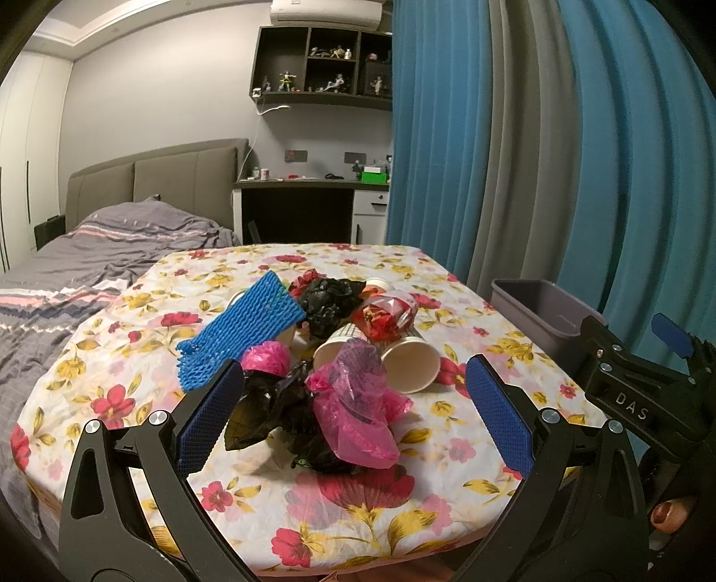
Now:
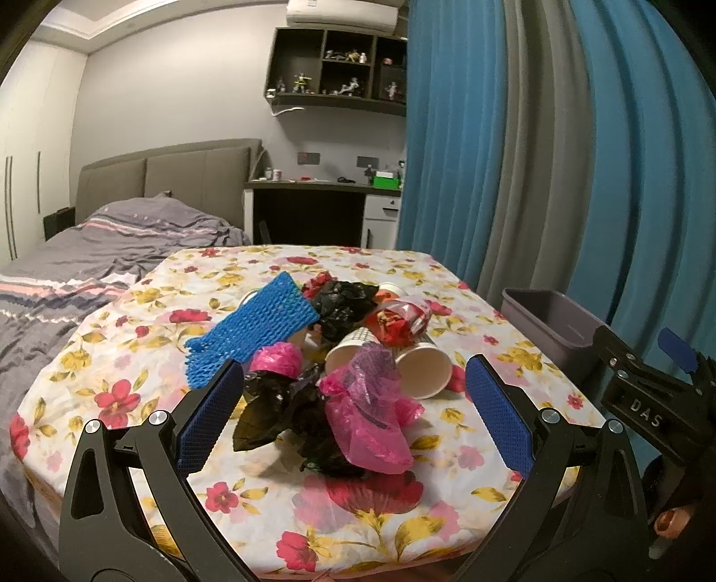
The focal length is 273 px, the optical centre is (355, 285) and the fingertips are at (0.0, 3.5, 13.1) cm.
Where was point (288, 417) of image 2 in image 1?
[276, 415]
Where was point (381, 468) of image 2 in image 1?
[368, 463]
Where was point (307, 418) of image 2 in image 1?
[297, 416]
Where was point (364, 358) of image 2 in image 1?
[348, 354]
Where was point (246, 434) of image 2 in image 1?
[237, 433]
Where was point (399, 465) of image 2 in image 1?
[386, 460]
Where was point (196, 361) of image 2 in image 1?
[188, 364]
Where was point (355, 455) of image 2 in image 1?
[343, 451]
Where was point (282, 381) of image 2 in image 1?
[269, 380]
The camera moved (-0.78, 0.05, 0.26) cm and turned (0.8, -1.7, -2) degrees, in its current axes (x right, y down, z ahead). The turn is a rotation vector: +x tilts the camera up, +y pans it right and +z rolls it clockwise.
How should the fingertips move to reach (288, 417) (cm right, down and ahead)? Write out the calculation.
In image 1: (276, 415)
Lens distortion: too large to triangulate
Estimated depth: about 18.2 cm
Right of the camera: about -5.0 cm
Down from the camera: about 9.8 cm
Offset = (right, down, depth) - fingertips = (-5.0, 9.8, 18.2) - (0.0, 3.5, 13.1) = (-5.0, 6.3, 5.1) cm
Is that point where the fingertips would close? no
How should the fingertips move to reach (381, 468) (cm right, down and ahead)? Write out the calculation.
In image 1: (368, 463)
Lens distortion: too large to triangulate
Estimated depth: about 15.7 cm
Right of the camera: about 1.8 cm
Down from the camera: about 12.7 cm
Offset = (right, down, depth) - fingertips = (1.8, 12.7, 15.7) - (0.0, 3.5, 13.1) = (1.8, 9.2, 2.6) cm
Is that point where the fingertips would close? no
